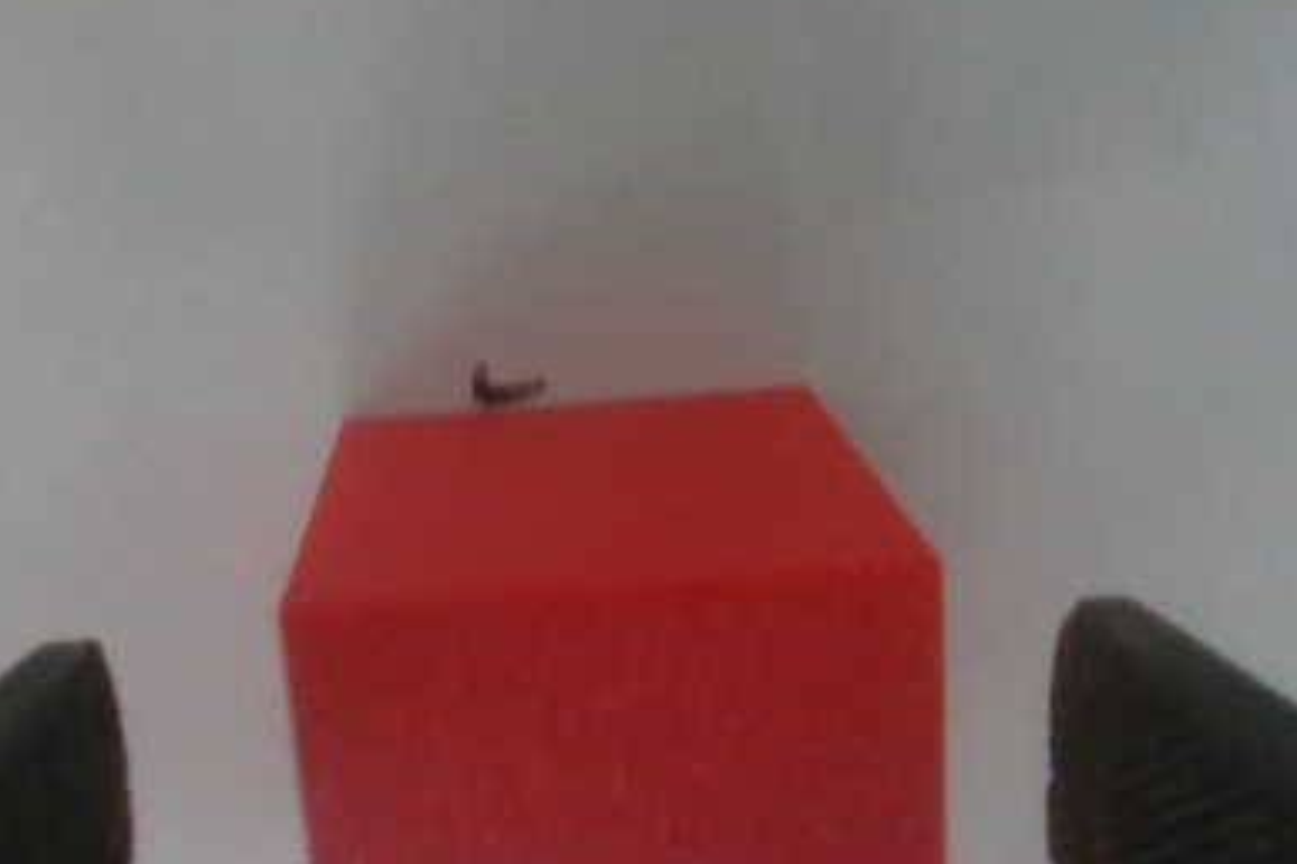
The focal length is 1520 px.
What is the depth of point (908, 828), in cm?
11.8
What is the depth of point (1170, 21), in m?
0.144
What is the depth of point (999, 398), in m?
0.153
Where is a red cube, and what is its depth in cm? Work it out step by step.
Pixel: (613, 667)
Opposite edges: (287, 670), (942, 670)
Size in pixels = 942 - 287 = 655 px
Actual size ~ 5.0 cm
Distance from the camera = focal length * actual size / size in pixels = 1520 * 5.0 / 655 = 11.6 cm
